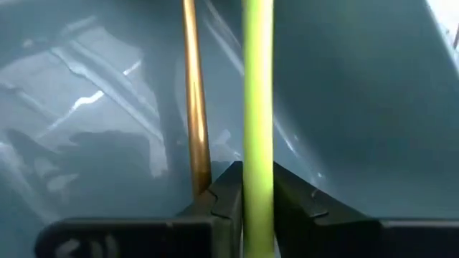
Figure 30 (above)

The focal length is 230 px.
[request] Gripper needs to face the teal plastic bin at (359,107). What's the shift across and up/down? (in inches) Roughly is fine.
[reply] right 2, up 1
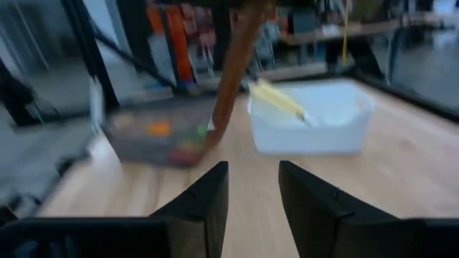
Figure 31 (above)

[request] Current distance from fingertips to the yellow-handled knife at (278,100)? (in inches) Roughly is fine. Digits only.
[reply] 14
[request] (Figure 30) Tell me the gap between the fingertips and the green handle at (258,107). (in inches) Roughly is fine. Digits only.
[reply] 2
